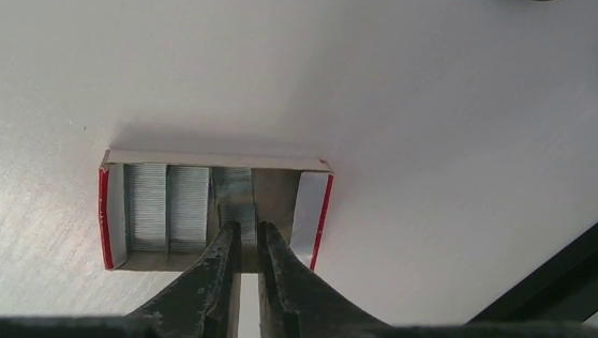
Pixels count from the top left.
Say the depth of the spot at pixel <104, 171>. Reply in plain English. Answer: About 12.5 cm.
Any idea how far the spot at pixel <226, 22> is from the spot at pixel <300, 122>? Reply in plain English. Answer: I'd say 3.6 cm.
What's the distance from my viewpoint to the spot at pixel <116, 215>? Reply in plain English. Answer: 13.3 cm from the camera.
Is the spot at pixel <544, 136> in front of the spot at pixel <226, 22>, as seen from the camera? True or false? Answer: False.
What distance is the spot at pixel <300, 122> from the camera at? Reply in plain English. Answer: About 14.0 cm from the camera.
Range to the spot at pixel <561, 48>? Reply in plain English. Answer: Close to 14.6 cm.
